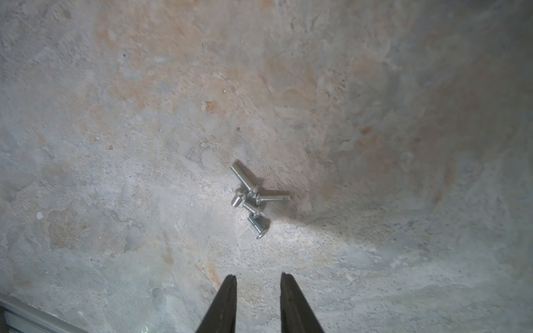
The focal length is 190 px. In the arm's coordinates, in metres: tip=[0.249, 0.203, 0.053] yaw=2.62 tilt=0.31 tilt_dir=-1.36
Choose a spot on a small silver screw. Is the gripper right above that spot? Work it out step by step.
Small silver screw: pixel (273, 197)
Spot straight below the gripper: (272, 236)
Gap right in the picture ≈ 0.001 m
Gap up in the picture ≈ 0.029 m
Picture right, in the arm's axes = (cos(yaw), sin(yaw)) = (cos(2.62), sin(2.62)) = (-0.867, 0.498)
Picture up, in the arm's axes = (-sin(yaw), cos(yaw)) = (-0.498, -0.867)
Move = gap right × picture right + gap up × picture up = 0.001 × (-0.867, 0.498) + 0.029 × (-0.498, -0.867) = (-0.015, -0.025) m
Goal = tip + move = (0.249, 0.203) + (-0.015, -0.025) = (0.234, 0.178) m
Length of the move = √((-0.015)² + (-0.025)²) = 0.029 m
Lined up (within 0.02 m)? 0.029 ≥ 0.02, so no
